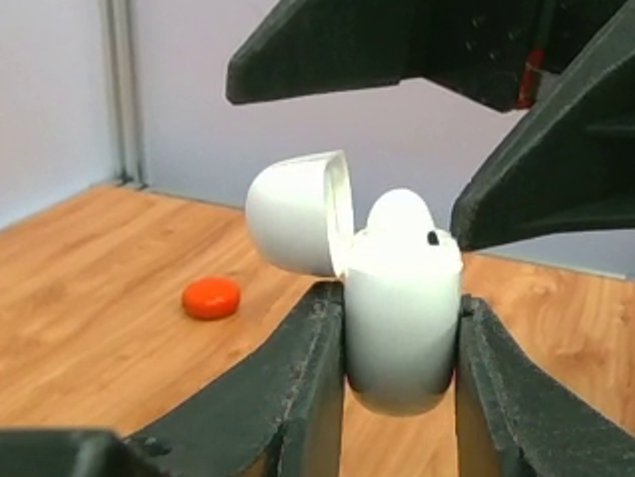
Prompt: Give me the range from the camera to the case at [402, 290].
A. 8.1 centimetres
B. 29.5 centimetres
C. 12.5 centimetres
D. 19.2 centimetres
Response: C

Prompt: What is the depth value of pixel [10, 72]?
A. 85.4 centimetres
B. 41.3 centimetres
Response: A

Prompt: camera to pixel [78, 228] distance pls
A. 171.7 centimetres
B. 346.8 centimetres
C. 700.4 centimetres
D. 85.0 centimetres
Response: D

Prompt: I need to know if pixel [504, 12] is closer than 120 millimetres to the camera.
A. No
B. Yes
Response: A

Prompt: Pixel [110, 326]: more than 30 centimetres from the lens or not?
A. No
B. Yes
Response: B

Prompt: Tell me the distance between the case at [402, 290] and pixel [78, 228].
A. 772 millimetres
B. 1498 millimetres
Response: A

